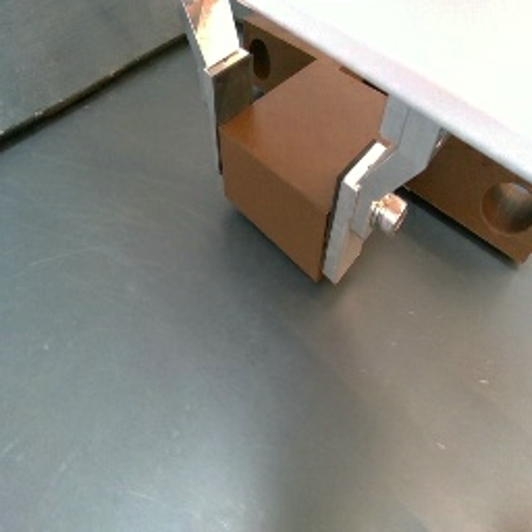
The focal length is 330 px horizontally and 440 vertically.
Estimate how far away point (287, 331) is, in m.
0.13
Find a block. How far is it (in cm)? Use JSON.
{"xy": [285, 156], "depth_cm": 14.2}
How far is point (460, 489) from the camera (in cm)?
10.2
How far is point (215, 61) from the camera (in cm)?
14.4
